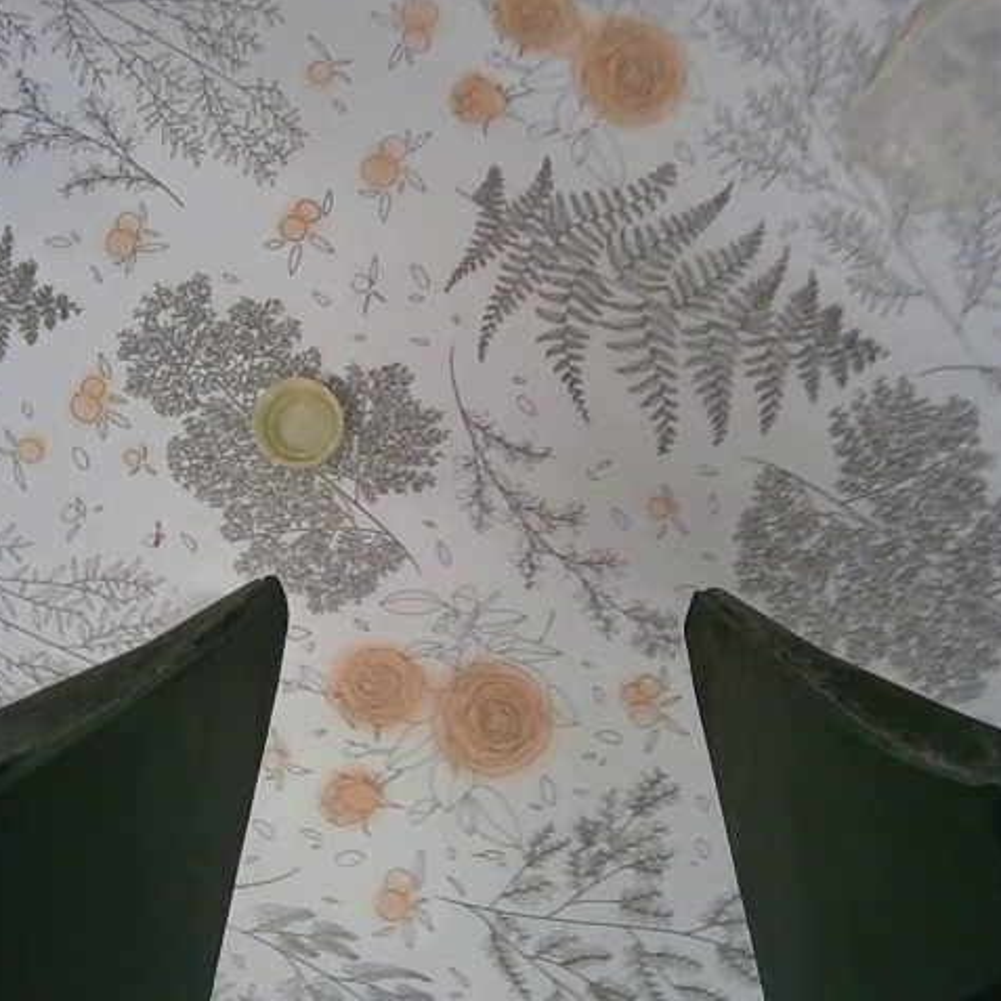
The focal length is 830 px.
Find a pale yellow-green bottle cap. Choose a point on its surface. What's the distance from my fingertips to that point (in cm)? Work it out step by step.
Where the fingertips would meet: pixel (483, 600), depth ≈ 14.9 cm
Pale yellow-green bottle cap: pixel (301, 420), depth ≈ 28.9 cm
Ahead = object depth - fingertip depth = 28.9 - 14.9 = 14.0 cm
Right of the fingertips ≈ -6.6 cm
Down from the fingertips ≈ -4.5 cm
Distance = √(ahead² + right² + down²) = √(14.0² + (-6.6)² + (-4.5)²) = 16.1 cm
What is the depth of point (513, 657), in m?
0.286
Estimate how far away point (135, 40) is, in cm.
29.7
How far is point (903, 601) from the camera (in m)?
0.291
